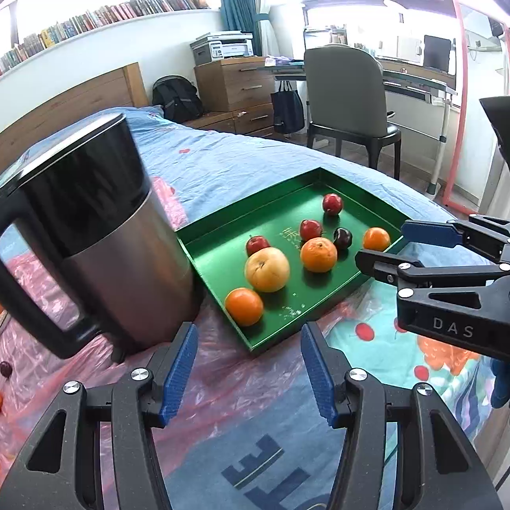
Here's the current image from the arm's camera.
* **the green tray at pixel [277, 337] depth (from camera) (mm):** 226
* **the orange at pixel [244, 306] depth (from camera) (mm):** 243
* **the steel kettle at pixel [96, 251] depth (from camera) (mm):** 162
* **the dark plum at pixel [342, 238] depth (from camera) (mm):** 300
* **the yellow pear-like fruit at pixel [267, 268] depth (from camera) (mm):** 261
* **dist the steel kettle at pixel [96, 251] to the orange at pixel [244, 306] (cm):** 15.0
